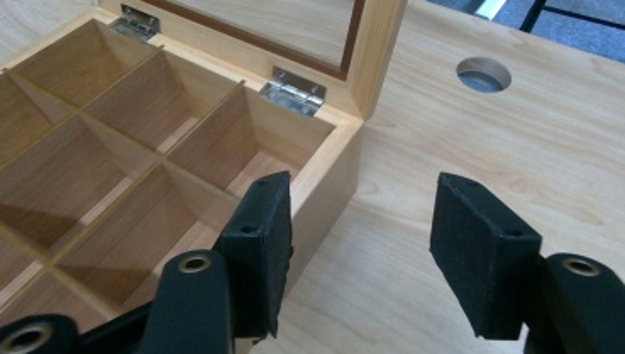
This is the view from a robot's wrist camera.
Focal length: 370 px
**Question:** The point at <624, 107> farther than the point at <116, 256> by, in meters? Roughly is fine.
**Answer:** 0.11 meters.

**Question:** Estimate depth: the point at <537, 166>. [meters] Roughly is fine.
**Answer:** 0.27 meters.

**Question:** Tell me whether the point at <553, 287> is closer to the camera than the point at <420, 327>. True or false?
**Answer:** True.

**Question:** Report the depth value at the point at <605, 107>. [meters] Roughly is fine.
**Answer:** 0.31 meters.

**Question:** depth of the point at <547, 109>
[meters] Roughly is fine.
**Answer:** 0.31 meters.

